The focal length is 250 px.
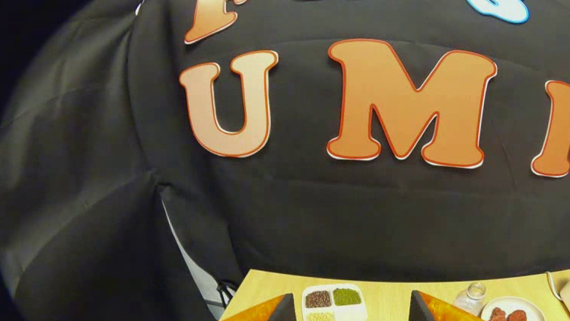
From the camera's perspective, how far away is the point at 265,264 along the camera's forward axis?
795mm

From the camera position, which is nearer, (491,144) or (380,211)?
(491,144)

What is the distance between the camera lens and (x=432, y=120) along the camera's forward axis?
434 millimetres

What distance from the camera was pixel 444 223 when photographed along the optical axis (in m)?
0.483

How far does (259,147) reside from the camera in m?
0.612

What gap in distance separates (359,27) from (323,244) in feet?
2.067

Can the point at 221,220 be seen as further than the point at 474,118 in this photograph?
Yes

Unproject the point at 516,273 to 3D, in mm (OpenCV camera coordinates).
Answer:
(721, 387, 422)

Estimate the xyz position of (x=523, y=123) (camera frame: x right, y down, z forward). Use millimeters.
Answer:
(517, -134, 349)

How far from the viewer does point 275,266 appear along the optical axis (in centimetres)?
76.7

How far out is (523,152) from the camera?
36.3 centimetres

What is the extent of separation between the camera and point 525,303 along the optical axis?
0.874ft

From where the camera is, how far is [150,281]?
688 mm

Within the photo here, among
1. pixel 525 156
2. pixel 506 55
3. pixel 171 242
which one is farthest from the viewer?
pixel 171 242

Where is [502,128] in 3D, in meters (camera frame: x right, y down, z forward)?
(0.462, -0.111, 0.374)

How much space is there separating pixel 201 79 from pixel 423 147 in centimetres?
59.3

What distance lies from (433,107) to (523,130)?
0.801ft

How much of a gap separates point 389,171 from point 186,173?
64.7 cm

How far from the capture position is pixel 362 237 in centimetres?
57.7

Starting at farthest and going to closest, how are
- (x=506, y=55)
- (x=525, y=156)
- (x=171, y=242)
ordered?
(x=171, y=242)
(x=525, y=156)
(x=506, y=55)

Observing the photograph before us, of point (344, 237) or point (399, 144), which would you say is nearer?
point (399, 144)

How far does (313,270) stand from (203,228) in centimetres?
45.8

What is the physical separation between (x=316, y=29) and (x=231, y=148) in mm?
395
